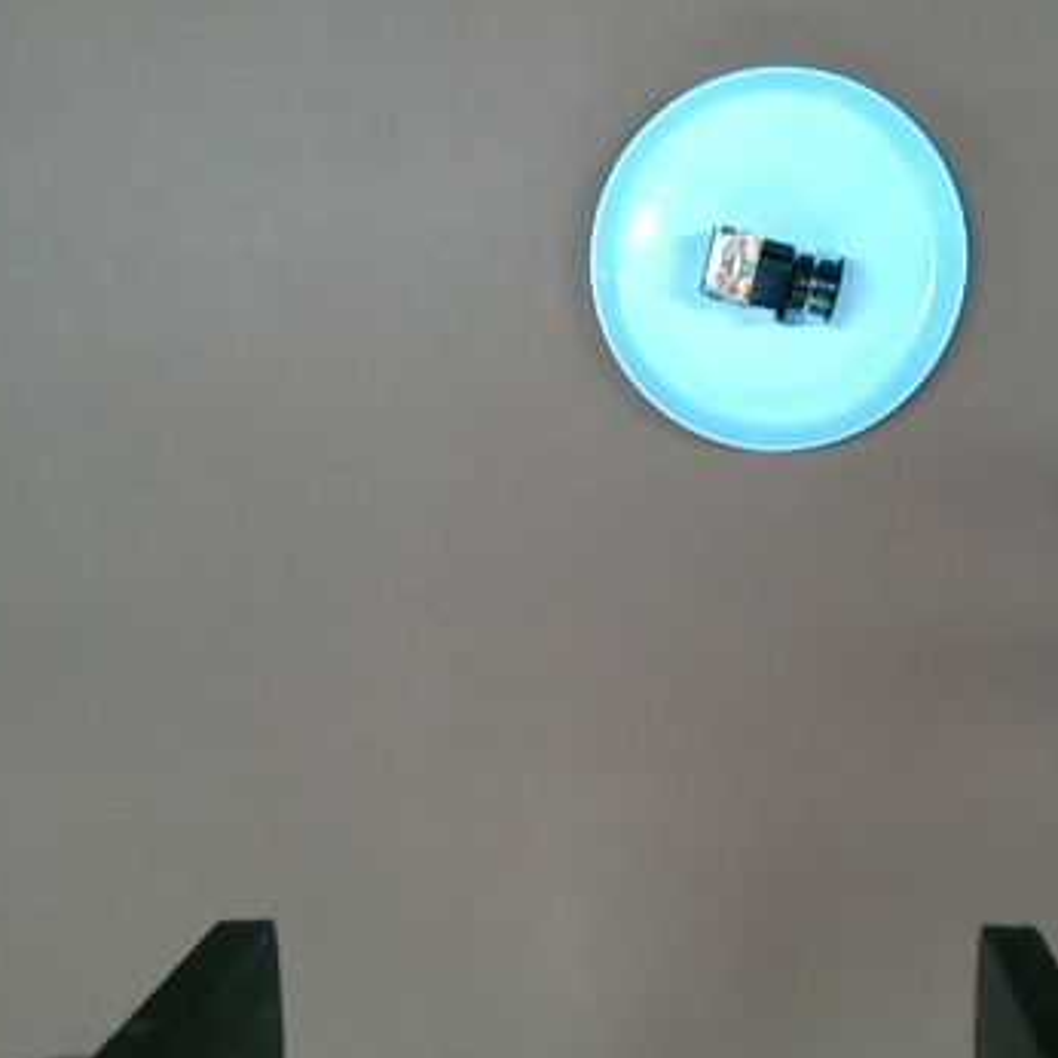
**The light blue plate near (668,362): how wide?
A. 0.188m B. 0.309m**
A. 0.188m

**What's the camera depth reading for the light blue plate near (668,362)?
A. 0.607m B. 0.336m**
A. 0.607m

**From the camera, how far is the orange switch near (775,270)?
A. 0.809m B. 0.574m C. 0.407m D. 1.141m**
B. 0.574m

